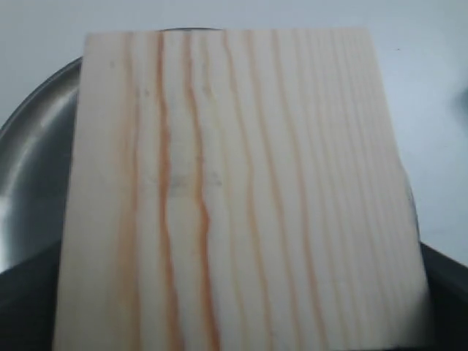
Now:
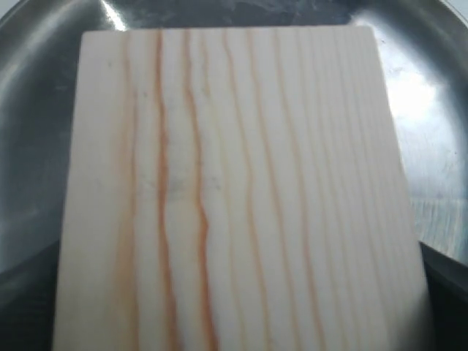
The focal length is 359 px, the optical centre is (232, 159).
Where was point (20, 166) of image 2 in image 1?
[28, 221]
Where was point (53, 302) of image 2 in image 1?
on the gripper
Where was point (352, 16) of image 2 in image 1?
hidden
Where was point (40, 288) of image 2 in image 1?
on the gripper
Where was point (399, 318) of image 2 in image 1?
on the gripper
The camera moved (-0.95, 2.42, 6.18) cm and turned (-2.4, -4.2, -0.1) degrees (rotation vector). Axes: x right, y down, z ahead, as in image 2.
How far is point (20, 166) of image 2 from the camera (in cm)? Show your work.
Match in image 1: (28, 221)
Lens distortion: small
Corrected for the turn = (28, 221) rotated by (2.4, 4.2, 0.1) degrees = (63, 203)
Shift in x = 63 - 20 = 43 px
Pixels from centre = 63 - 232 = -169 px
Depth = (focal length * move right - pixels from centre * move ahead) / shift = (359 * (-0.95) - (-169) * 6.18) / 43 = (-341.05 - (-1044.42)) / 43 = 703.37 / 43 = 16.4 cm
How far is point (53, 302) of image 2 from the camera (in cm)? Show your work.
Match in image 1: it moves with the camera, so can't triangulate
Depth by eye ≈ 6.8 cm
